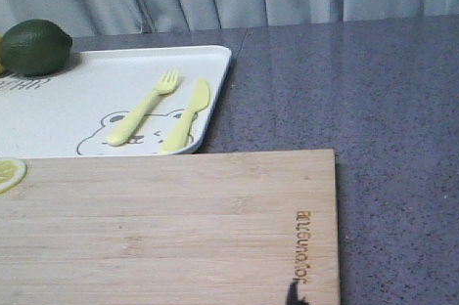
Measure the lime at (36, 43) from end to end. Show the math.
Real size ~ 7.3 cm
Endpoints: (25, 76), (44, 20)
Size in pixels = sqrt((44 - 25)**2 + (76 - 20)**2) = 59 px
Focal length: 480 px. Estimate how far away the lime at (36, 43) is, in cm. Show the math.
Distance = focal length * real size / size in pixels = 480 * 7.3 / 59 = 59.4 cm
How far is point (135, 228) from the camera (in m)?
0.353
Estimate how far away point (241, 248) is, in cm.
32.6
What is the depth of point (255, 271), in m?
0.309
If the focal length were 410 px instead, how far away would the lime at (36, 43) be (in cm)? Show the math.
Distance = focal length * real size / size in pixels = 410 * 7.3 / 59 = 50.7 cm
